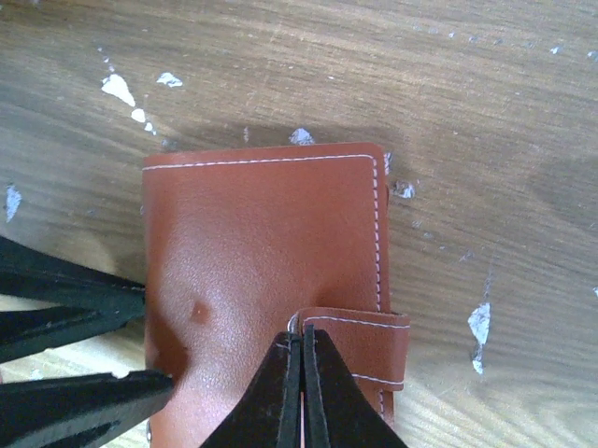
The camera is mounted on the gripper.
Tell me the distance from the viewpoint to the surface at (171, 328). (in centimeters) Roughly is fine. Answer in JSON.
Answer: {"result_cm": 11}
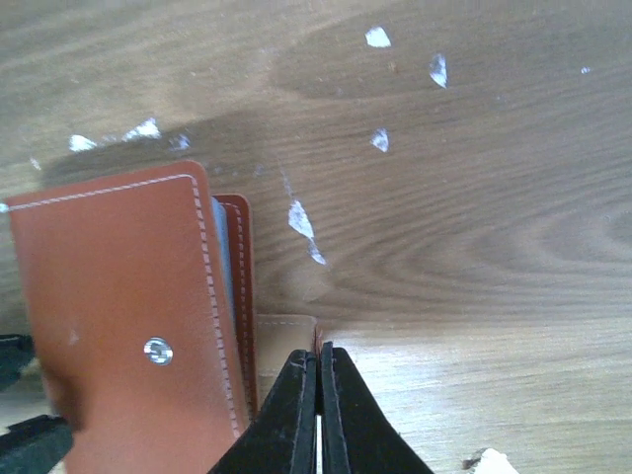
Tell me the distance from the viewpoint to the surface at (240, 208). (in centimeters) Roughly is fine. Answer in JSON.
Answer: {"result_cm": 13}
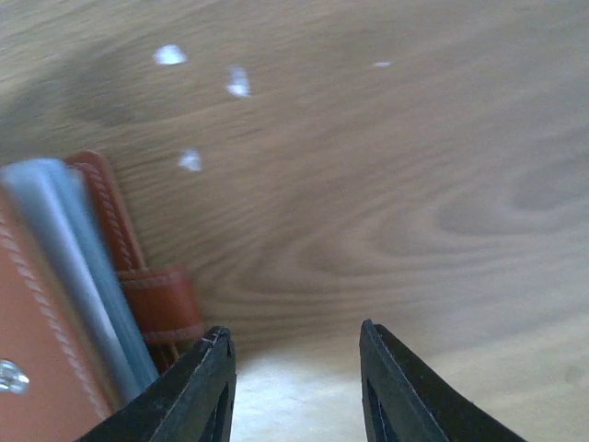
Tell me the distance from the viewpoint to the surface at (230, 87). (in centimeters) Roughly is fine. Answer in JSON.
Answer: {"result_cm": 11}
